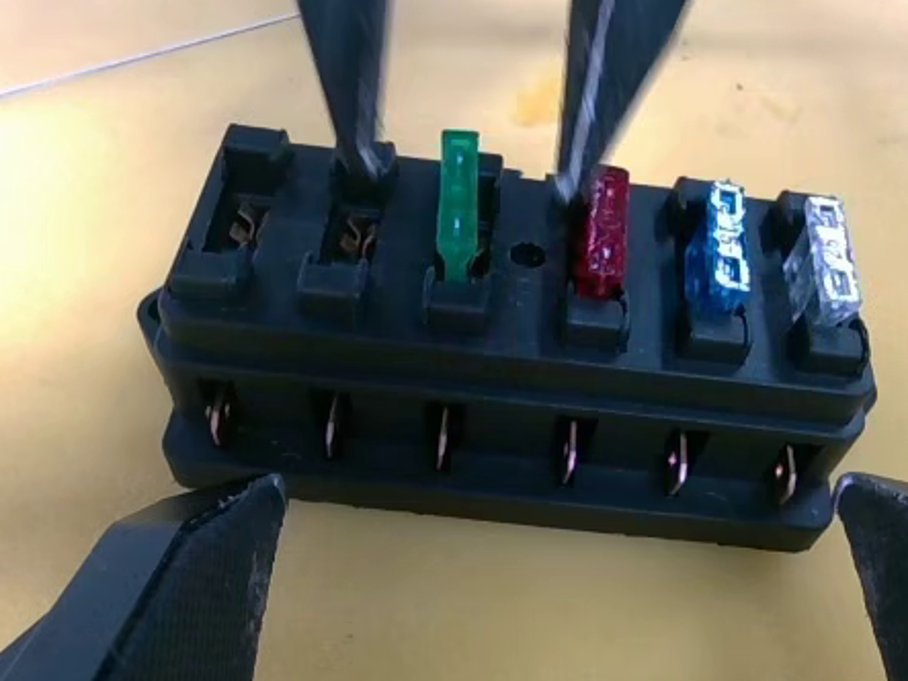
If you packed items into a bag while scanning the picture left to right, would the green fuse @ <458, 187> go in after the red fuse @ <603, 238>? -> no
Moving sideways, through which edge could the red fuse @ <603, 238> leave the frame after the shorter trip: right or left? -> right
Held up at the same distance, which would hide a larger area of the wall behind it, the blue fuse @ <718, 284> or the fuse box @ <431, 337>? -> the fuse box
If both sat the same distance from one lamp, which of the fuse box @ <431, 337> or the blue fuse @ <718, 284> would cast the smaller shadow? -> the blue fuse
